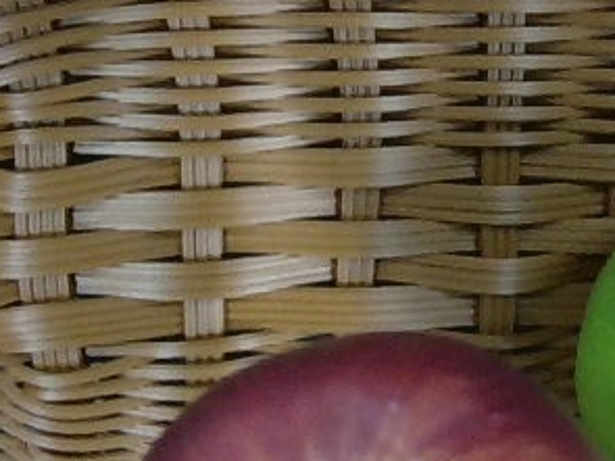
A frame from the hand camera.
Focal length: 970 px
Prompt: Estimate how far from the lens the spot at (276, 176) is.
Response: 20.9 cm.

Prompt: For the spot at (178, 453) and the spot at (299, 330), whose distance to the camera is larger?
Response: The spot at (299, 330).

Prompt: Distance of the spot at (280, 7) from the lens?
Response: 19.7 cm.

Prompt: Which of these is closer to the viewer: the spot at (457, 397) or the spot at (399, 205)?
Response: The spot at (457, 397).

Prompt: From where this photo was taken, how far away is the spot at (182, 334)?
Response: 22.1 cm.

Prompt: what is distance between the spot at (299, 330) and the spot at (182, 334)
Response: 2.6 cm.

